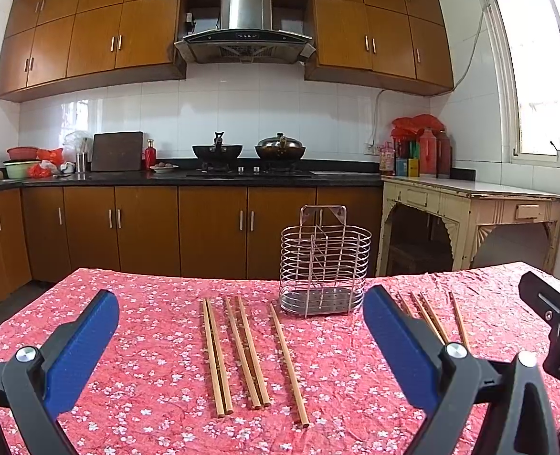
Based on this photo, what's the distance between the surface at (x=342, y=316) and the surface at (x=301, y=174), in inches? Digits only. 53.9
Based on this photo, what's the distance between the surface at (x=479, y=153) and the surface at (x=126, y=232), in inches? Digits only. 87.9
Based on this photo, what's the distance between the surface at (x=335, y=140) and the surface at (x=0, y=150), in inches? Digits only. 105.0
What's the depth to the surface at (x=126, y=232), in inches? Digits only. 57.5
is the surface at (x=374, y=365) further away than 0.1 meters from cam Yep
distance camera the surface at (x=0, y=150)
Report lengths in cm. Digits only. 148.4
